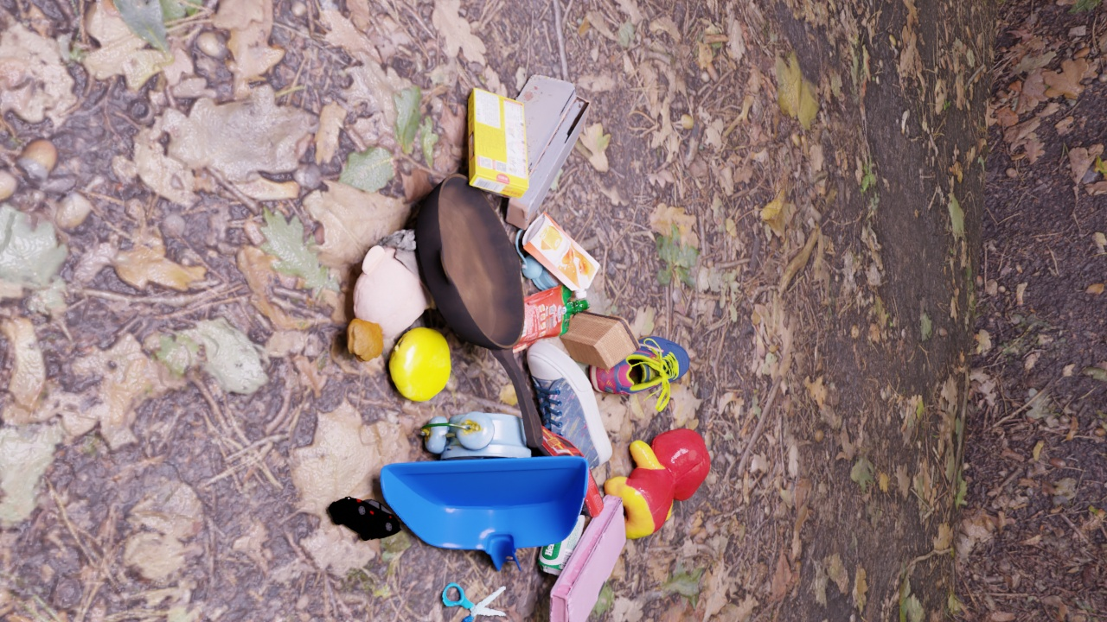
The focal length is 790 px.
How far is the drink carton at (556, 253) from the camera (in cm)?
113.1
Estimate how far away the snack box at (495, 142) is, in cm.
105.3
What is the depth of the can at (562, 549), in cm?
116.6
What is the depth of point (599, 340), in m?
1.161
